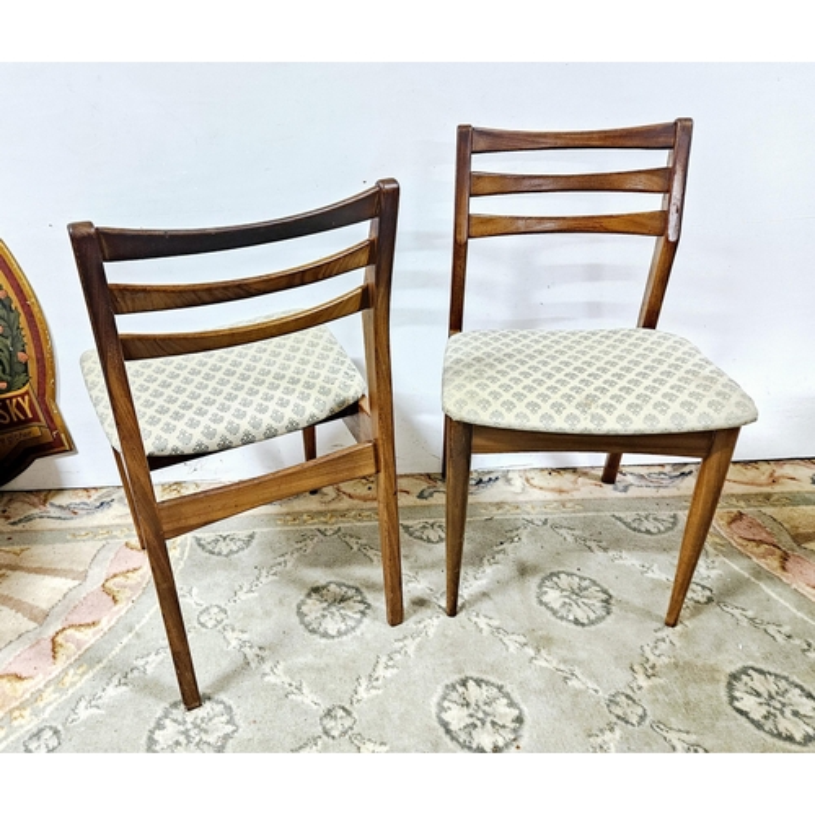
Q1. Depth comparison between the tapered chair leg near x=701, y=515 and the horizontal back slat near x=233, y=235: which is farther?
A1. The tapered chair leg.

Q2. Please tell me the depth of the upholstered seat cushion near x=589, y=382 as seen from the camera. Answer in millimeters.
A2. 1627 mm.

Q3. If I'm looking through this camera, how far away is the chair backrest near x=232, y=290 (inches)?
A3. 52.8 in.

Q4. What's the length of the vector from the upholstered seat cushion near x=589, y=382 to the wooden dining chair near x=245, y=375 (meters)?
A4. 0.568 m.

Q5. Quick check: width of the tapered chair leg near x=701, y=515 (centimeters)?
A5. 4.0 cm.

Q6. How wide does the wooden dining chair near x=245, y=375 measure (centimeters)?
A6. 47.8 cm.

